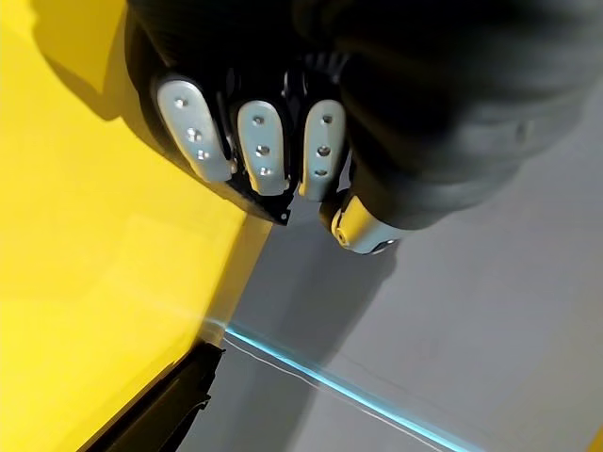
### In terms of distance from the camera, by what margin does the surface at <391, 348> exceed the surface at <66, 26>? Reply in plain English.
In this image, the surface at <391, 348> is behind the surface at <66, 26> by roughly 27.0 inches.

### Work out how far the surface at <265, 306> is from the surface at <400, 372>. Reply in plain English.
The vector from the surface at <265, 306> to the surface at <400, 372> has a length of 16.2 inches.

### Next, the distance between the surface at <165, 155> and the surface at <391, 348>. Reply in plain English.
The actual distance between the surface at <165, 155> and the surface at <391, 348> is close to 30.5 inches.

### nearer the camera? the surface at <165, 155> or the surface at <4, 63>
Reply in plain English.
Between the surface at <165, 155> and the surface at <4, 63>, the lens is nearest to the surface at <4, 63>.

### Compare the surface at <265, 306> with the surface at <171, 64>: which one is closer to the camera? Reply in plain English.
When the surface at <265, 306> and the surface at <171, 64> are compared by distance to the camera, the closer is the surface at <171, 64>.

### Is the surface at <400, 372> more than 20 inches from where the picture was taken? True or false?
true

